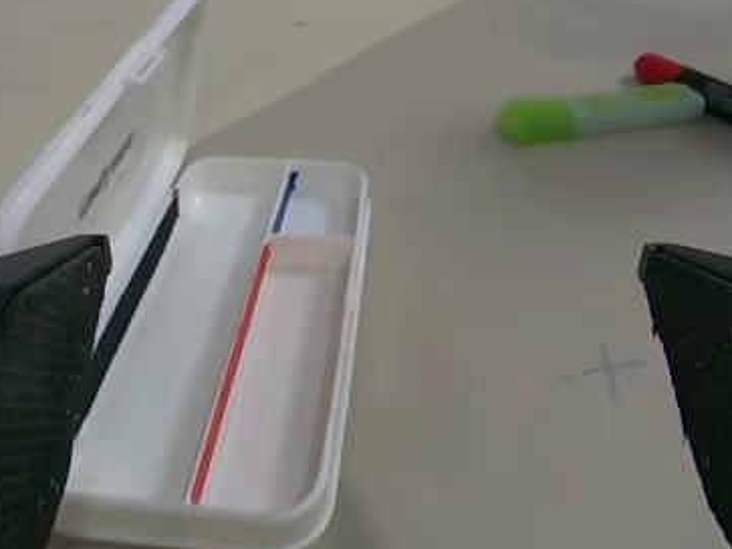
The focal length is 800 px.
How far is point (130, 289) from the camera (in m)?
0.294
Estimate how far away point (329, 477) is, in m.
0.222
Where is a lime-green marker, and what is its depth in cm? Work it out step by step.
Pixel: (529, 122)
Edge pixels: (498, 125), (705, 101)
Size in pixels = sqrt((705 - 498)^2 + (125 - 101)^2) = 208 px
Physical size: about 10.9 cm
Depth = focal length * physical size / size in pixels = 800 * 10.9 / 208 = 41.9 cm
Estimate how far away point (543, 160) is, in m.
0.382
